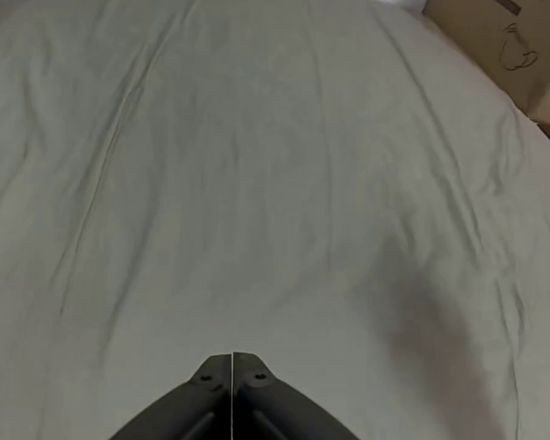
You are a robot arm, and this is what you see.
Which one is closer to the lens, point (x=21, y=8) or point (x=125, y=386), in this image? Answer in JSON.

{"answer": "point (x=125, y=386)"}

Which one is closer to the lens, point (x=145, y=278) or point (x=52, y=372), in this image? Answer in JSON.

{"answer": "point (x=52, y=372)"}

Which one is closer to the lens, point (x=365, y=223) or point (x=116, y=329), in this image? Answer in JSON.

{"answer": "point (x=116, y=329)"}

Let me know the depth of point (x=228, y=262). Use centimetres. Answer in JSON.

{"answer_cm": 31.7}

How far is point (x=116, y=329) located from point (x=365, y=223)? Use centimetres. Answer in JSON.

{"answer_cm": 27.6}

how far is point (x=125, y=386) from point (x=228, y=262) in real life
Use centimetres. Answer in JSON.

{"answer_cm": 14.3}

